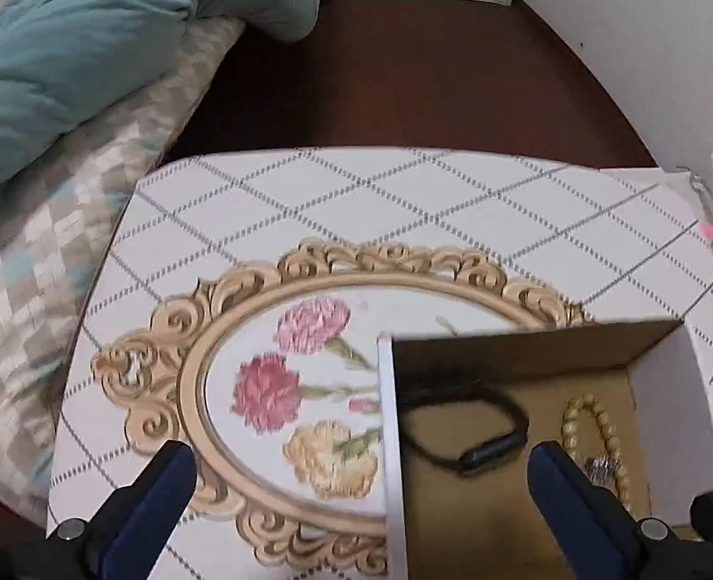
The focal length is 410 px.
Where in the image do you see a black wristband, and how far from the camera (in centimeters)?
[461,424], 21.4 centimeters

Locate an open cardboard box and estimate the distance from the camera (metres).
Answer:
(668, 391), 0.182 metres

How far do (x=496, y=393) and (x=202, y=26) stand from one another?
27.26 inches

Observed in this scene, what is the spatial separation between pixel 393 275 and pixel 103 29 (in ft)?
1.257

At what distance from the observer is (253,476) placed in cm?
20.6

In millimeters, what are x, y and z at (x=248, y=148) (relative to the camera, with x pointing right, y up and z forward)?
(-289, 386, 1016)

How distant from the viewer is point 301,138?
1.025 meters

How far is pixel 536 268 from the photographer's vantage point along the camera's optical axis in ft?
0.891

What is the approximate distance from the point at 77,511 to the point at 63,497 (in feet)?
0.051

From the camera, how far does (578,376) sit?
0.225 meters

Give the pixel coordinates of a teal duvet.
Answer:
[27,89]

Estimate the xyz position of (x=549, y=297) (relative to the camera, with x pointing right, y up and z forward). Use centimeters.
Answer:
(13.5, -0.4, 25.9)

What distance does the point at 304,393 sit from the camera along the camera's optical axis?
0.756 ft

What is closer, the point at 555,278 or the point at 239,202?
the point at 555,278

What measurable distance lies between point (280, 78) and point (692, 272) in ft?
4.212

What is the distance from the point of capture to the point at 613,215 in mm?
300

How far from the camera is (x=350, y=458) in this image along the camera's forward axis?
8.28 inches

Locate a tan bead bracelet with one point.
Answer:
(595, 437)

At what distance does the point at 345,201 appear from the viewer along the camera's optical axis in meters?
0.306

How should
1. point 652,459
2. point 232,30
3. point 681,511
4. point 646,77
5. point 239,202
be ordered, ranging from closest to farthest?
point 681,511
point 652,459
point 239,202
point 232,30
point 646,77

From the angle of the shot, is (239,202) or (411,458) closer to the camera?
(411,458)
